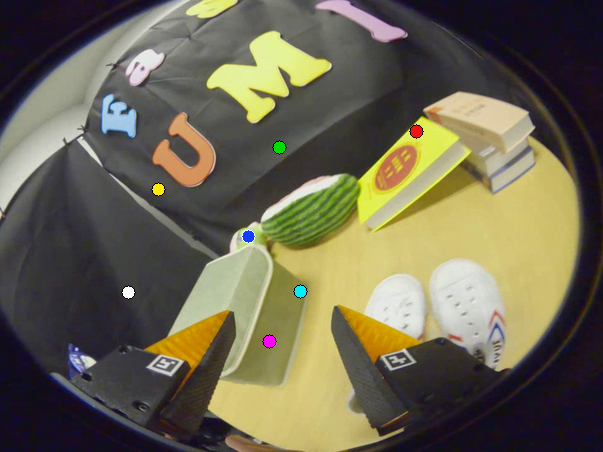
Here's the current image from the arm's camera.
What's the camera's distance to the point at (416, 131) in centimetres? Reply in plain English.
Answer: That's 35.2 centimeters.
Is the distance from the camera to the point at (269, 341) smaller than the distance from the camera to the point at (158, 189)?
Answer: Yes.
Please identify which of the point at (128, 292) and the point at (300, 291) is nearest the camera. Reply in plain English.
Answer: The point at (300, 291) is nearer the lens.
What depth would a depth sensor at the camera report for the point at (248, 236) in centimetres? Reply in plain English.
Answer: Approximately 59.4 centimeters.
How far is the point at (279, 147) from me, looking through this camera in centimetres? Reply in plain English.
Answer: It's about 63.5 centimeters away.
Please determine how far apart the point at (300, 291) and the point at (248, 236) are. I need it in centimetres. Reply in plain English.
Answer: ~29.7 centimeters
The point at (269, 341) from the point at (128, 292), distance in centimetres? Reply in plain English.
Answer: I'd say 88.4 centimeters.
